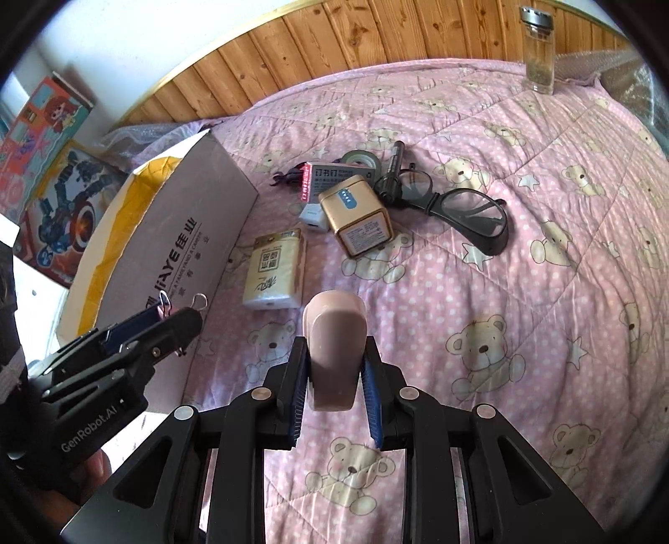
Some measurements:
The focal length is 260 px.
A gripper closing on the box seen at (358, 218) needs an opening of about 4.4 cm.
The width of the pale pink stapler is 2.3 cm.
The actual length of the box seen at (358, 218) is close to 6.5 cm.
